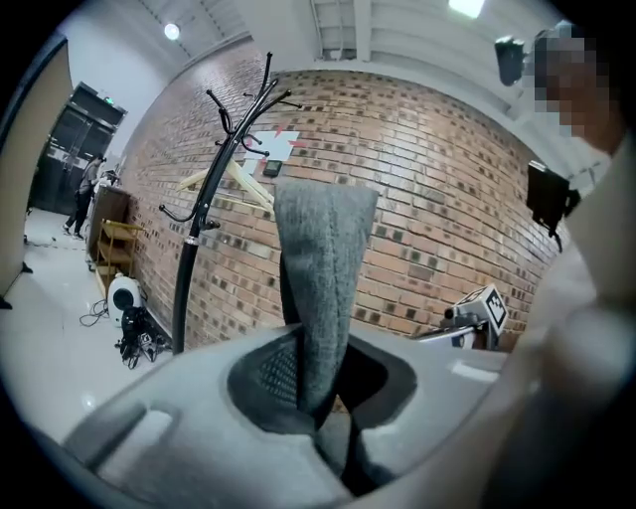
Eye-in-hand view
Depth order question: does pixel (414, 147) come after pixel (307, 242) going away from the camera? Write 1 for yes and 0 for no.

1

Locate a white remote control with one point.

can't see any white remote control

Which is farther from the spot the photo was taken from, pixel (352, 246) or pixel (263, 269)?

pixel (263, 269)

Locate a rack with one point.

(210, 199)

